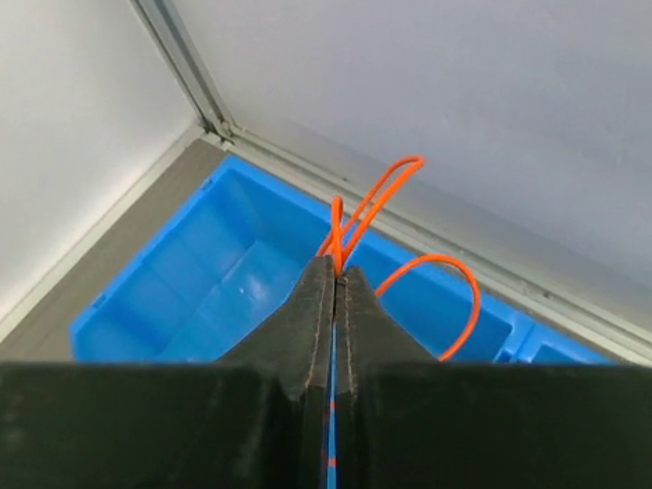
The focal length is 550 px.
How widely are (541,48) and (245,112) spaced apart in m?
0.426

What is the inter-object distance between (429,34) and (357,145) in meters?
0.204

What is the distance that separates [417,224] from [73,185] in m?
0.393

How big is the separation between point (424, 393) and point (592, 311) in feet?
1.818

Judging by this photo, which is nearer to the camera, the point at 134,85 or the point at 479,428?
the point at 479,428

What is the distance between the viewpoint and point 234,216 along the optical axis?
0.543 m

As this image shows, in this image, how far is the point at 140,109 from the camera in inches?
25.45

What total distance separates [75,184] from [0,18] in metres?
0.195

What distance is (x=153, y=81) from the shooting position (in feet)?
2.114

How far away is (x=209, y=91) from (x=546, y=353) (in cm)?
50.8

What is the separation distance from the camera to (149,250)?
479 mm

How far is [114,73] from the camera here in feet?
1.965

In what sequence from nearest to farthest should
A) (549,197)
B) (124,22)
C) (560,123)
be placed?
(560,123) < (549,197) < (124,22)

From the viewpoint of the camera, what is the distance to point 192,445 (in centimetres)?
3.3

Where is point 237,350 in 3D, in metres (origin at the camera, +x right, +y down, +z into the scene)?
(-0.014, 0.017, 0.088)

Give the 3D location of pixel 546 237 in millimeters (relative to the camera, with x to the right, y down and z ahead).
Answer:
(202, -7, 492)

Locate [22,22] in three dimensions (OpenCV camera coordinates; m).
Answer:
(-0.282, -0.206, 0.501)

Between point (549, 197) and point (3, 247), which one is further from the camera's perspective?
point (3, 247)

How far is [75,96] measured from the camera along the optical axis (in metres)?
0.577

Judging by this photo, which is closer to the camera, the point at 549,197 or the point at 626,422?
the point at 626,422

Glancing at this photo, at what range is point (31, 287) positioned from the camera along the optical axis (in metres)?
0.635

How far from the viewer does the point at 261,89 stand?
23.84 inches

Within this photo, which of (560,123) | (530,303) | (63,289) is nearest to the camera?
(560,123)
